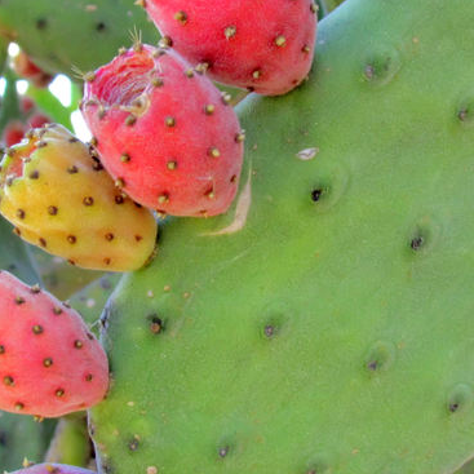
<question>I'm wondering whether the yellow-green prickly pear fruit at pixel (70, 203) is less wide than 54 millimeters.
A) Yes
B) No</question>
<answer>A</answer>
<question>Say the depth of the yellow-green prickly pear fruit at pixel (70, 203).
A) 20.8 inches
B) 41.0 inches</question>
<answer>A</answer>
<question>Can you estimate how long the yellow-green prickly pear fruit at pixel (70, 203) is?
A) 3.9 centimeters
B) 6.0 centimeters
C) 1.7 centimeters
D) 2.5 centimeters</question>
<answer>B</answer>
